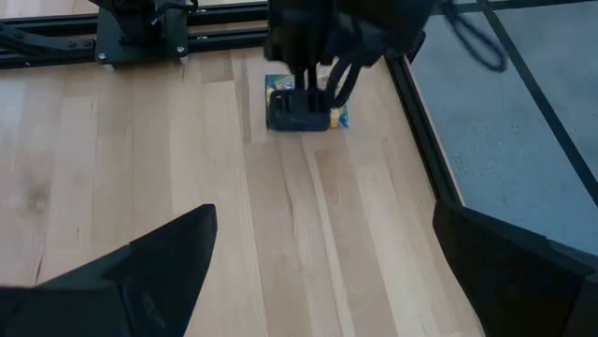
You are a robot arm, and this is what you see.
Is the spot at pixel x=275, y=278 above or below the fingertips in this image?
below
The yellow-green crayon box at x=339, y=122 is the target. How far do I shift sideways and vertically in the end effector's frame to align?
right by 4.7 cm, then down by 3.5 cm
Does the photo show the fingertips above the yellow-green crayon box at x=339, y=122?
no
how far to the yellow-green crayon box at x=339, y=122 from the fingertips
about 33.8 cm
